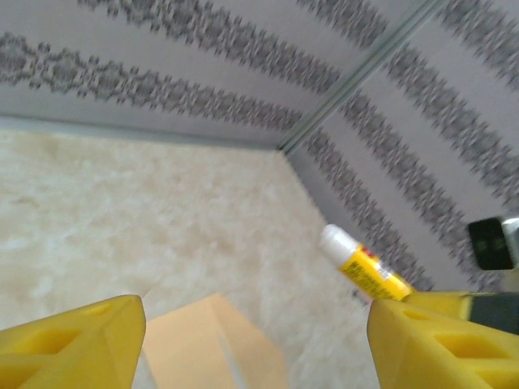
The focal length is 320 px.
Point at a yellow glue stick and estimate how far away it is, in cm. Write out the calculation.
Position in the image: (353, 259)
Edges: (352, 280), (373, 254)
Apparent size = √((373 - 352)² + (280 - 254)²) = 33 px
Real size ≈ 2.3 cm
Depth = focal length × real size / apparent size = 320 × 2.3 / 33 = 22.3 cm
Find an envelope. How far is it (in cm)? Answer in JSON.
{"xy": [203, 344], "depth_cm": 39.6}
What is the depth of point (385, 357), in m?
0.084
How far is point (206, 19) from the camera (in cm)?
47.0
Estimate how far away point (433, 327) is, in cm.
7.3
